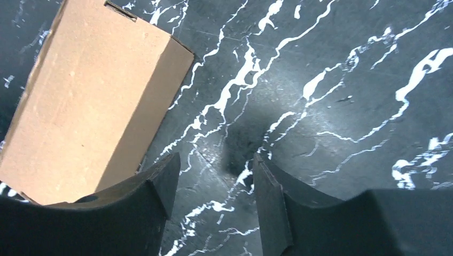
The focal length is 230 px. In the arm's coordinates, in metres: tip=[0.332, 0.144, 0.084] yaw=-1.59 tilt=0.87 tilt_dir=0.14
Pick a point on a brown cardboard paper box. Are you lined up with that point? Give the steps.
Brown cardboard paper box: at (112, 66)
Going straight down, the gripper lands at: (230, 148)
Offset right in the picture ≈ -0.082 m
Offset up in the picture ≈ 0.066 m
Picture right, in the arm's axes = (cos(yaw), sin(yaw)) = (cos(-1.59), sin(-1.59)) = (-0.019, -1.000)
Picture up, in the arm's axes = (-sin(yaw), cos(yaw)) = (1.000, -0.019)
Move = offset right × picture right + offset up × picture up = -0.082 × (-0.019, -1.000) + 0.066 × (1.000, -0.019) = (0.068, 0.081) m
Target = tip + move = (0.332, 0.144) + (0.068, 0.081) = (0.400, 0.225) m
Distance to move = √(0.068² + 0.081²) = 0.106 m
Lined up (within 0.02 m)? 0.106 ≥ 0.02, so no
